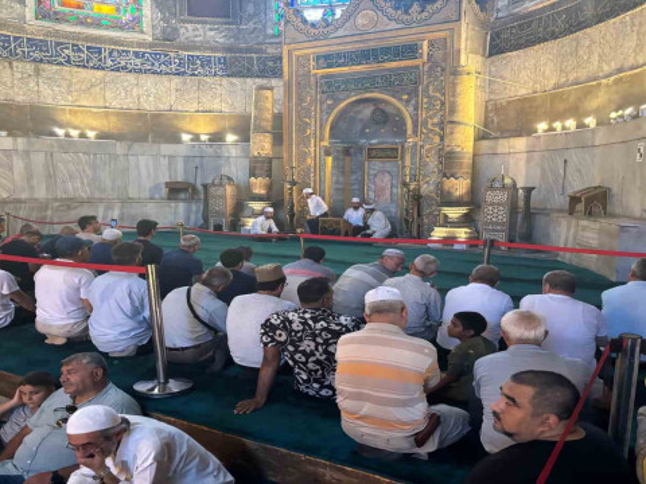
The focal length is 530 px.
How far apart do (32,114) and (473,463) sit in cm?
1240

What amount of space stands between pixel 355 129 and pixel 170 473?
416 inches

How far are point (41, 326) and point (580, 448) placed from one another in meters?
3.86

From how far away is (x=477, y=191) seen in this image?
1049 centimetres

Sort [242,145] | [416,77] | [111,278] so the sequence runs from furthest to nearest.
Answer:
[242,145] > [416,77] > [111,278]

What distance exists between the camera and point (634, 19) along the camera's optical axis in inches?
305

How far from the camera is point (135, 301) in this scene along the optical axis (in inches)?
142

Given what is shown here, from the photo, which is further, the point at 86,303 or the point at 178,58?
the point at 178,58

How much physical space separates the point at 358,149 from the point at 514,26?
398 centimetres

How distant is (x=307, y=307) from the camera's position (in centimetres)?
285

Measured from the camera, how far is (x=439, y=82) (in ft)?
34.5

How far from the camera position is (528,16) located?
32.5 ft

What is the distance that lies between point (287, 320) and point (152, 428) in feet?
3.01

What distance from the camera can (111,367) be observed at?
3570mm

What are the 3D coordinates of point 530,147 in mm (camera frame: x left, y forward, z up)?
(-3757, 9479, 1715)

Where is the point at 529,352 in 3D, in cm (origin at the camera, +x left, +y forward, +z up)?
(-84, 213, -45)

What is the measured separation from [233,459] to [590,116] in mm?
8508

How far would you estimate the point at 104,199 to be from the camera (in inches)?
470

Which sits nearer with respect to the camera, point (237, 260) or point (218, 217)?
point (237, 260)

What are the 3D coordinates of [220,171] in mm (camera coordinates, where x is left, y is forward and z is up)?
(2498, 12785, 1715)

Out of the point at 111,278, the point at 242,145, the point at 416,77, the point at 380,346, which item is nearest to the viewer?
the point at 380,346

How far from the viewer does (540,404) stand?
1541 millimetres

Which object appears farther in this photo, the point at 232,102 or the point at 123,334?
the point at 232,102
